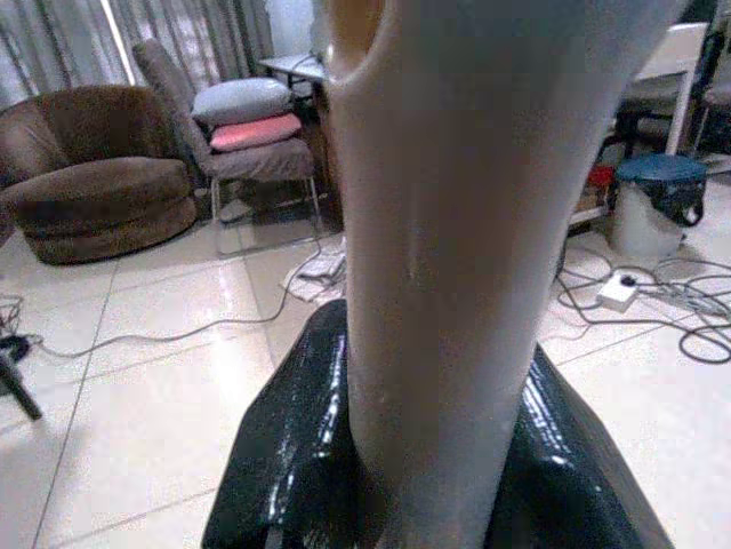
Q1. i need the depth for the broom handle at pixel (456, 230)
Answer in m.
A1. About 0.050 meters.

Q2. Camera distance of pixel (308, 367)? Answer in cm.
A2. About 6.5 centimeters.

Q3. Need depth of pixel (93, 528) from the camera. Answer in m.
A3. About 0.862 meters.

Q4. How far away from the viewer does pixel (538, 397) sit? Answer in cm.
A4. About 6.2 centimeters.

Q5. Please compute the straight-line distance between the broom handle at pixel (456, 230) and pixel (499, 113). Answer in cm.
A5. About 1.2 centimeters.

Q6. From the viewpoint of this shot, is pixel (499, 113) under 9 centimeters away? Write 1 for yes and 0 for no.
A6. 1

